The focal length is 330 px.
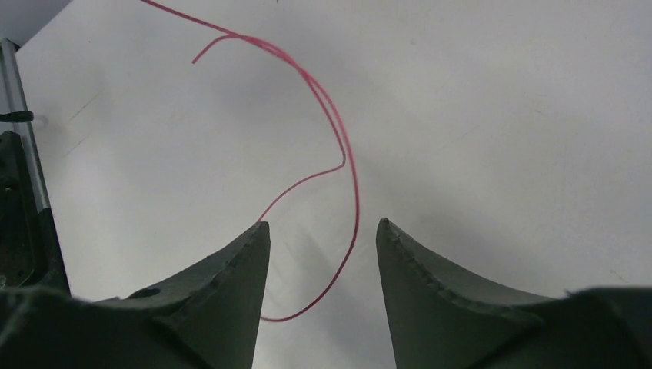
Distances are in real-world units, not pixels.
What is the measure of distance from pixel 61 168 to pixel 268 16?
0.238 meters

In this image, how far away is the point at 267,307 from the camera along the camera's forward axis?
19.0 centimetres

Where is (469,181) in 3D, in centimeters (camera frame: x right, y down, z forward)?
(7.5, -0.3, 17.5)

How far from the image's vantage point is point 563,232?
152mm

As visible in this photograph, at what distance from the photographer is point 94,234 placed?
0.261 metres

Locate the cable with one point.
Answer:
(354, 177)

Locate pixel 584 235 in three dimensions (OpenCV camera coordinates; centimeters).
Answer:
(11.7, 2.2, 14.9)

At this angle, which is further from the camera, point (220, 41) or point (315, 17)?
point (220, 41)

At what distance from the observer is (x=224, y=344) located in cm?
8.2

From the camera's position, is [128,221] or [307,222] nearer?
[307,222]

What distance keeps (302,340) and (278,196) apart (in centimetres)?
8.6

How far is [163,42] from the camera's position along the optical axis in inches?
12.63

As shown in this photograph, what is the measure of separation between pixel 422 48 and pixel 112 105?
0.285 meters

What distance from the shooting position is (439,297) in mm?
70

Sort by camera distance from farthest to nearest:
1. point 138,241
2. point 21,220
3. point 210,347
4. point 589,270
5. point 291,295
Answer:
point 21,220, point 138,241, point 291,295, point 589,270, point 210,347

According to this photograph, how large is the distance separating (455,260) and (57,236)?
31.7cm

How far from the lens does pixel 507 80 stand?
18.6cm

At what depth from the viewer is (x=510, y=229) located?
16.0cm
